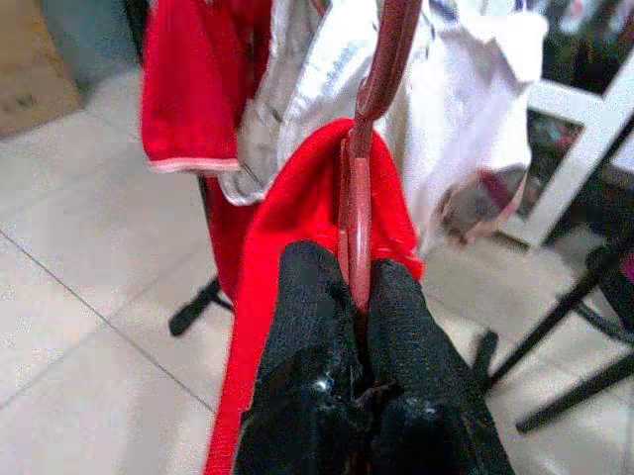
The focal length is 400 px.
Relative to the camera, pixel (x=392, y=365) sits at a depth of 0.06 metres.
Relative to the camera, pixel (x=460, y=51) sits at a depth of 0.38 metres.
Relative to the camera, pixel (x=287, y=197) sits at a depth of 0.14 metres.
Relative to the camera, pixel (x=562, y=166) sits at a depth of 1.01 metres.
